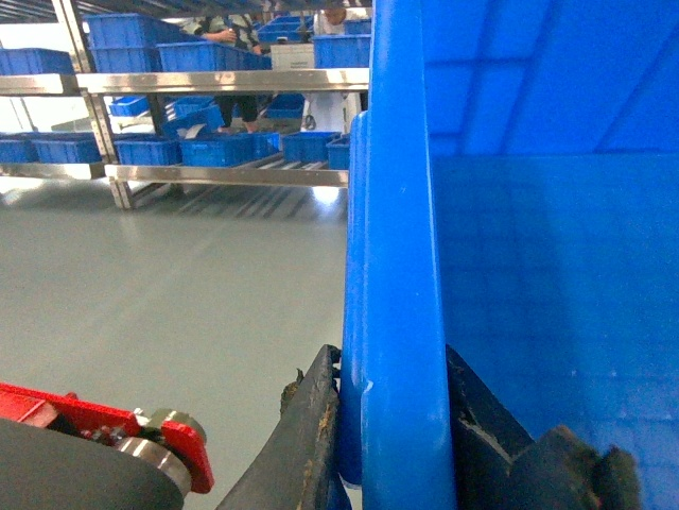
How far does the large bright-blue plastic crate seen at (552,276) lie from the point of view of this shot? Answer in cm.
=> 25 cm
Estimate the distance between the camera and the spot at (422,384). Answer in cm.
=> 8 cm
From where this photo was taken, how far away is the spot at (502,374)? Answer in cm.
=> 24 cm
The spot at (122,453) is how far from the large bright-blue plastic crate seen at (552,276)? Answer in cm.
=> 41 cm
